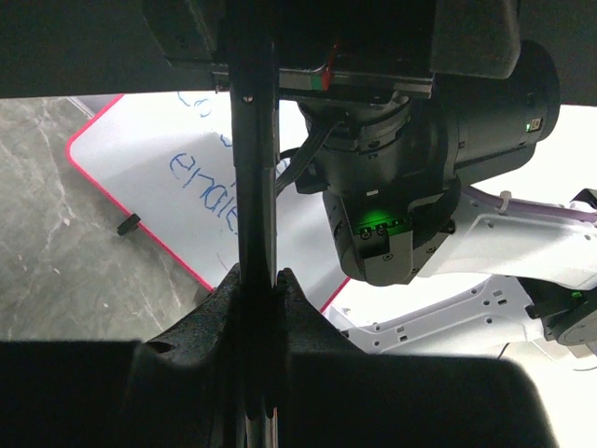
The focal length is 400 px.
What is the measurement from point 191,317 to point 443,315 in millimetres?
388

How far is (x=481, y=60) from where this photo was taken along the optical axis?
10.8 centimetres

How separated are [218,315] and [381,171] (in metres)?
0.151

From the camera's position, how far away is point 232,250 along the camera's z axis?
563 millimetres

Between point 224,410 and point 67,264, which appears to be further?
point 67,264

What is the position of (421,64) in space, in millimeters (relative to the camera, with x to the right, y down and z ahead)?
(38, -49, 125)

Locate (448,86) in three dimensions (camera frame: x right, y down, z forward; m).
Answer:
(0.074, -0.068, 0.203)

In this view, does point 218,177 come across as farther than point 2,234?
Yes

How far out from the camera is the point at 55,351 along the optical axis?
3.3 centimetres

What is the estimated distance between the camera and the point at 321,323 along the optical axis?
0.299ft

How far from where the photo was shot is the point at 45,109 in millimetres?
583

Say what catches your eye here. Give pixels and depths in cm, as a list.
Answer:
- thin dark shaft [255, 159]: 9.8 cm

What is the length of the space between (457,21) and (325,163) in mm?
126

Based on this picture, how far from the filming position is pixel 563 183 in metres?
0.631

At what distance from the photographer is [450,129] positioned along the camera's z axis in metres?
0.210

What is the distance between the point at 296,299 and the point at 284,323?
1.6cm

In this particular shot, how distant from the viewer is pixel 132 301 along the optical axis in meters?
0.489

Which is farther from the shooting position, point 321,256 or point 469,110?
point 321,256
